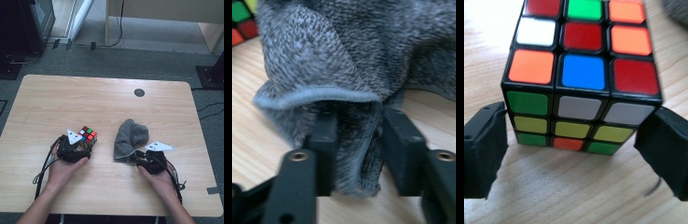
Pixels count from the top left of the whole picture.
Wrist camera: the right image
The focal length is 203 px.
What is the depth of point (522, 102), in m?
0.07
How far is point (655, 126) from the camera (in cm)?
8.0
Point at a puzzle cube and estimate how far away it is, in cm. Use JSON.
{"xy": [583, 79], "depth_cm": 6.4}
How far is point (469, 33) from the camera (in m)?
0.16
